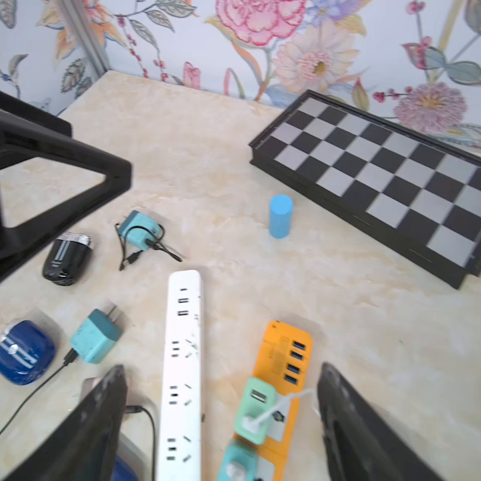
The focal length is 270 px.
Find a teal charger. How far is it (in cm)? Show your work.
Position in the image: (95, 338)
Edge pixels: (83, 322), (112, 347)
Apparent size = √((112 - 83)² + (347 - 322)²) = 38 px
Actual size ≈ 4.5 cm
Depth = focal length × actual size / apparent size = 270 × 4.5 / 38 = 32.0 cm
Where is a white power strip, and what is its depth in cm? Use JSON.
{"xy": [178, 466], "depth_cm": 24.6}
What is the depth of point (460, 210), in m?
0.32
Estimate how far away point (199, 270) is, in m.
0.37
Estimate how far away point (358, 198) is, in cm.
35.3
